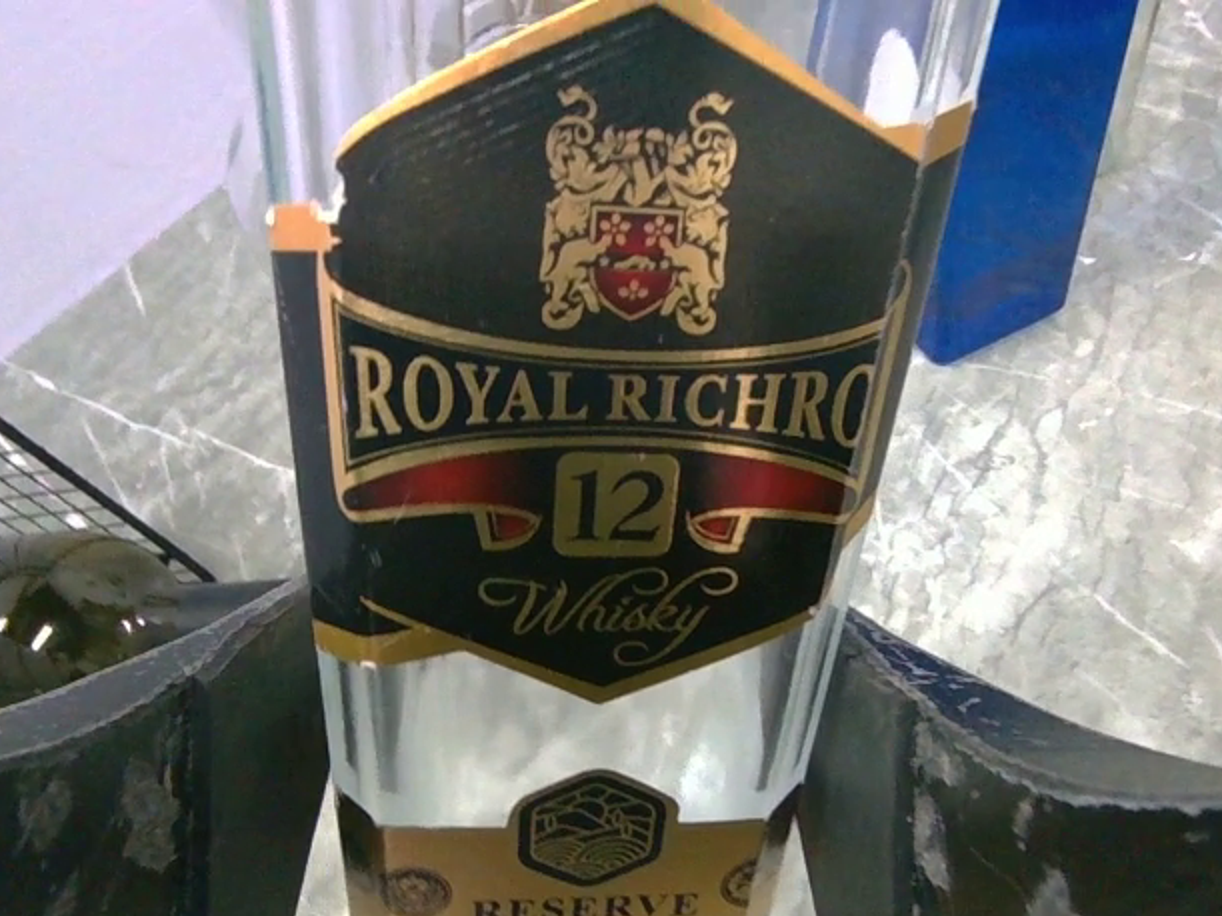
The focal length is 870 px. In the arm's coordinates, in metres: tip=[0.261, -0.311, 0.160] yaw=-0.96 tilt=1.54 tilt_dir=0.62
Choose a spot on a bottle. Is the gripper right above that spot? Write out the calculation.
Bottle: at (601, 281)
Going straight down, the gripper lands at: (689, 833)
Gap right in the picture ≈ 0.026 m, after correcting for the viewing angle (in raw pixels, the point is left of the landing spot)
Gap up in the picture ≈ -0.024 m, after correcting for the viewing angle (in raw pixels, the point is above the landing spot)
Picture right, in the arm's axes = (cos(yaw), sin(yaw)) = (cos(-0.96), sin(-0.96)) = (0.574, -0.819)
Picture up, in the arm's axes = (-sin(yaw), cos(yaw)) = (0.819, 0.574)
Move = gap right · picture right + gap up · picture up = 0.026 · (0.574, -0.819) + (-0.024) · (0.819, 0.574) = (-0.005, -0.035) m
Goal = tip + move = (0.261, -0.311) + (-0.005, -0.035) = (0.256, -0.346) m
Length of the move = √((-0.005)² + (-0.035)²) = 0.035 m
Lined up (within 0.02 m)? 0.035 ≥ 0.02, so no
